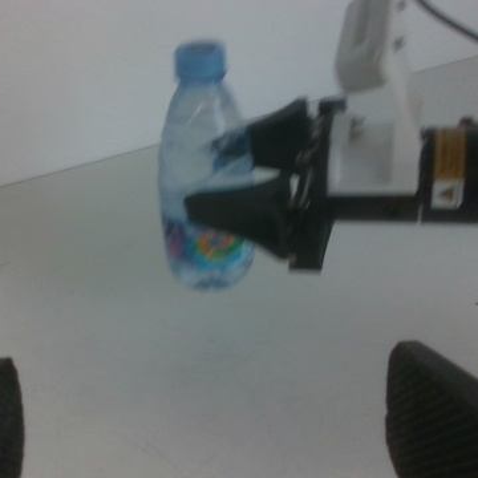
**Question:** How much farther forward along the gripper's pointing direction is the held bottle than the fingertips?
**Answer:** approximately 27.3 cm

